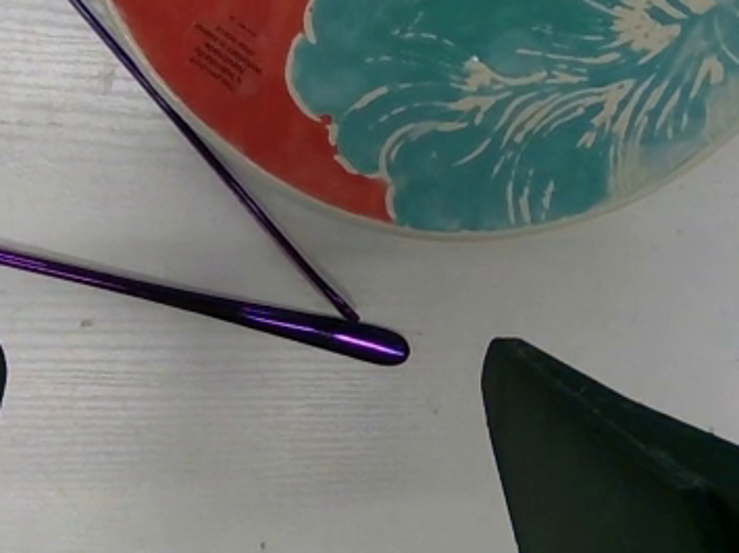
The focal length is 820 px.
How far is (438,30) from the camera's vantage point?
0.23 metres

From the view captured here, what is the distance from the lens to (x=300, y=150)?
0.22 meters

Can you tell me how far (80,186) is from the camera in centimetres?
23.2

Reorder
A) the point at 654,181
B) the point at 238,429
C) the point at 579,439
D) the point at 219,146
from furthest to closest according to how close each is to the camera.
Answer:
the point at 238,429, the point at 654,181, the point at 219,146, the point at 579,439

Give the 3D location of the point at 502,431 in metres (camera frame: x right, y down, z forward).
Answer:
(0.022, 0.026, 0.142)

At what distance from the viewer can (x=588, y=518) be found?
10.5 centimetres

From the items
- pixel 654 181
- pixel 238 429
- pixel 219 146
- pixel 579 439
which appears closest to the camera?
pixel 579 439

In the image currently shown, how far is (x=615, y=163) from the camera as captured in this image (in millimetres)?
234

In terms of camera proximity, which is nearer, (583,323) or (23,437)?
(23,437)

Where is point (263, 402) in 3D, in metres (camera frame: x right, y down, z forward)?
(-0.034, 0.039, 0.254)

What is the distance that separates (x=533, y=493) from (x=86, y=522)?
17.7cm

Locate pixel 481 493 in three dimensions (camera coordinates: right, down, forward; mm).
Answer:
(36, 71, 272)

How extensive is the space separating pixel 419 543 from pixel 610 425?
185 millimetres

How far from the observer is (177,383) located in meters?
0.25

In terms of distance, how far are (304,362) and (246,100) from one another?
0.08 m

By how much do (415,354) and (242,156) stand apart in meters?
0.09

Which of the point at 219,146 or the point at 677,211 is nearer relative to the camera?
the point at 219,146

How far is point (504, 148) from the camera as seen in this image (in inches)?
9.18

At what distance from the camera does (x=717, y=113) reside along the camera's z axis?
234 mm

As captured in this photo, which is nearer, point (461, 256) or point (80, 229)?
point (80, 229)

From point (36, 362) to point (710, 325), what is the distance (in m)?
0.21

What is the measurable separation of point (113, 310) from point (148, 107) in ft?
0.20

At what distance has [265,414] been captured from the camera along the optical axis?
0.26 m
